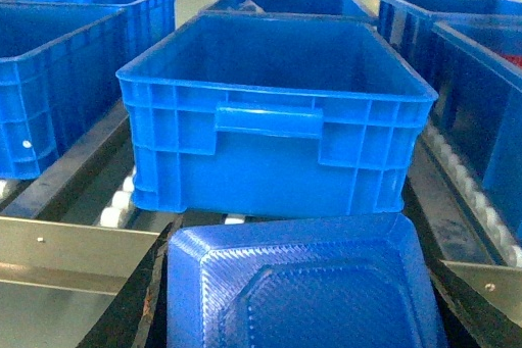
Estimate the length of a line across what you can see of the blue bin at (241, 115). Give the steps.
Physical size ~ 29.5 cm
Opposite edges: (129, 113), (425, 120)
Size in pixels = sqrt((425 - 129)**2 + (120 - 113)**2) = 296 px
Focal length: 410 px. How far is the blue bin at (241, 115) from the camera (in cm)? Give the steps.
Depth = focal length * physical size / size in pixels = 410 * 29.5 / 296 = 40.9 cm
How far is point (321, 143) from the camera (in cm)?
40.7
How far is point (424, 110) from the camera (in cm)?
38.9
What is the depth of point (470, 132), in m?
0.60
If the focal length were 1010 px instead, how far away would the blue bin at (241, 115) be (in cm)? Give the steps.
Depth = focal length * physical size / size in pixels = 1010 * 29.5 / 296 = 100.7 cm
